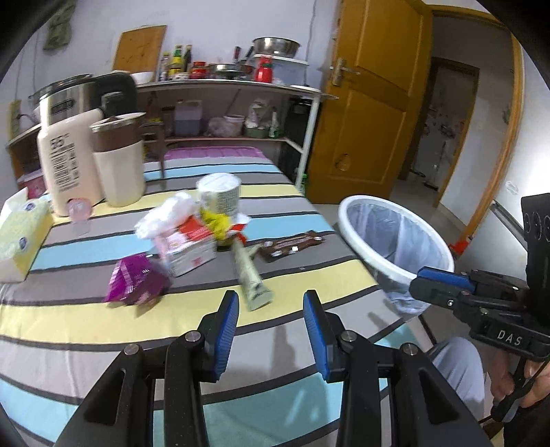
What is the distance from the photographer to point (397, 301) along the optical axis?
0.257m

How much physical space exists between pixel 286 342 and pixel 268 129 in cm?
125.1

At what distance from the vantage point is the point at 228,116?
109.8 cm

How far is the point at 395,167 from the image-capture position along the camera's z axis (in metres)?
1.399

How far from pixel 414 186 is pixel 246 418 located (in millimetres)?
3238

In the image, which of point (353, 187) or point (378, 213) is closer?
point (378, 213)

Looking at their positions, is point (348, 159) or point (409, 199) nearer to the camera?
point (348, 159)

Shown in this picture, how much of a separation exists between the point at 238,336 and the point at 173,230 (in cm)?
12.1

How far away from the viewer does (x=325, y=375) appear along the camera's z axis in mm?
66

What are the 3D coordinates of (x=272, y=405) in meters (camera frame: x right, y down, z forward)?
(-0.001, 0.119, 0.118)

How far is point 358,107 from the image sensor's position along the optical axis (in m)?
1.023

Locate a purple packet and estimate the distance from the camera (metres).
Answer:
(136, 280), 0.141 metres

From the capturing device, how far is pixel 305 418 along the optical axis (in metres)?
0.111

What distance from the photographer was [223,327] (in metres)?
0.086

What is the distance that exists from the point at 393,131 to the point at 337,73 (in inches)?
24.35

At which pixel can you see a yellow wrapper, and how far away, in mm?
(217, 221), 216 mm

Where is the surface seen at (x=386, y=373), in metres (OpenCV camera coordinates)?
(0.045, 0.053, 0.062)

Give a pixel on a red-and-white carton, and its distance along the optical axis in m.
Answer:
(189,249), 0.188 m

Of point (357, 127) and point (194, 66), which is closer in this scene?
point (194, 66)

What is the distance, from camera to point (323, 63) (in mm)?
1054
